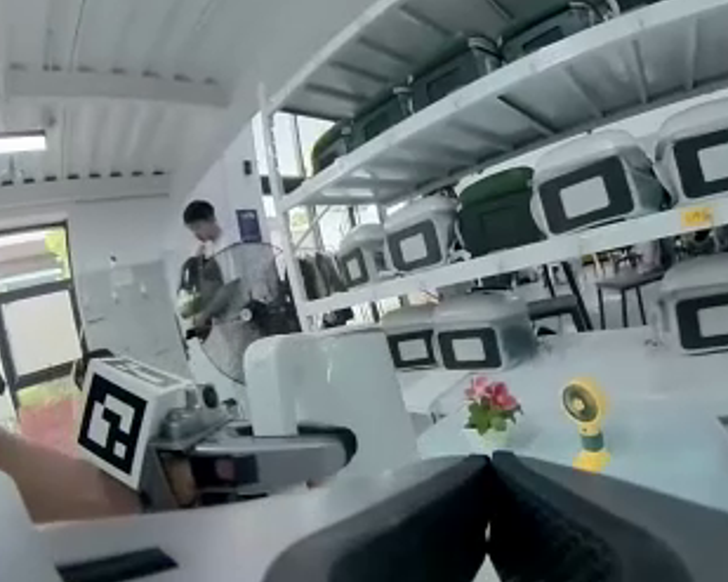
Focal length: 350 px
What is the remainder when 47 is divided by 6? The remainder is 5, because 6 times 7 is 42.
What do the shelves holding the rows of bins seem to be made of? White-painted metal
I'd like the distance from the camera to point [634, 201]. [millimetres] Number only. 641
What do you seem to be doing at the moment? Perhaps reaching toward a tabletop
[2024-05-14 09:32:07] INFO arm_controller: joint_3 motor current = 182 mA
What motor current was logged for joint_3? 182 mA
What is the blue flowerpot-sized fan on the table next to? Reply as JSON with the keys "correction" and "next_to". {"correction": "the small fan is yellow, not blue", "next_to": "a small potted plant with pinkish-red flowers"}
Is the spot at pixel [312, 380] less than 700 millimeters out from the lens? Yes.
